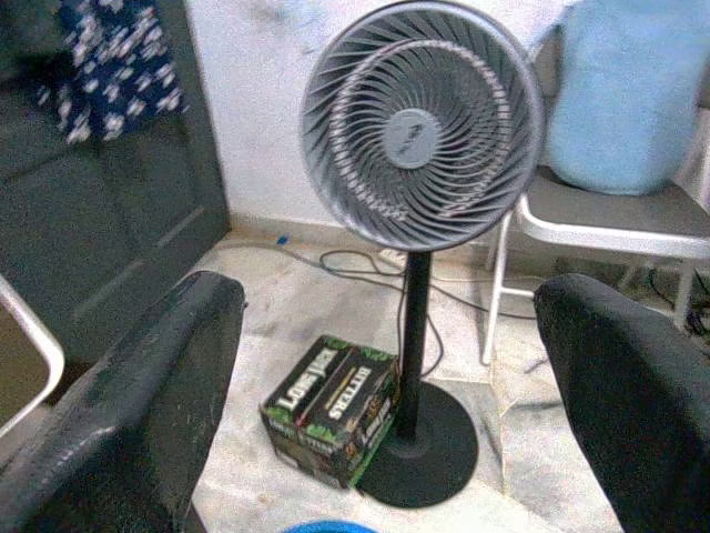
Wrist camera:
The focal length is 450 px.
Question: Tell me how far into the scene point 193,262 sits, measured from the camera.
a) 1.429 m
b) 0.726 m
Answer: a) 1.429 m

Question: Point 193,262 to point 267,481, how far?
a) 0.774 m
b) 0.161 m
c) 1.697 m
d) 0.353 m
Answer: a) 0.774 m

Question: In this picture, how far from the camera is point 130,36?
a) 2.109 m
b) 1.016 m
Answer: b) 1.016 m

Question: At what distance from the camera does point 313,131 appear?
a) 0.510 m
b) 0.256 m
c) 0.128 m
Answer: a) 0.510 m

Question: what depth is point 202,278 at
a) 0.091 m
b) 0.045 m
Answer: a) 0.091 m

